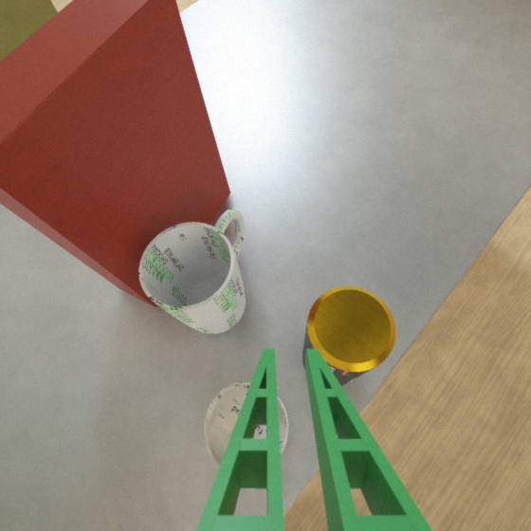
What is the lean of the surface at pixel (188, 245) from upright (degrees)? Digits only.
2
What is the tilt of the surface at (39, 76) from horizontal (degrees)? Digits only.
0
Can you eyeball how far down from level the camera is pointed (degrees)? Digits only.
65
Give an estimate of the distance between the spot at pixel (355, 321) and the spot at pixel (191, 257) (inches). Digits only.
7.1
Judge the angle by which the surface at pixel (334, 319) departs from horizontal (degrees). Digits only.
0
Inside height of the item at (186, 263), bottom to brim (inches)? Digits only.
3.9
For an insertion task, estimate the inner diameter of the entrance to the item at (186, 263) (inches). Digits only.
2.8
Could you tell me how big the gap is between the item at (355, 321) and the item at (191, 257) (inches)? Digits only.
2.6
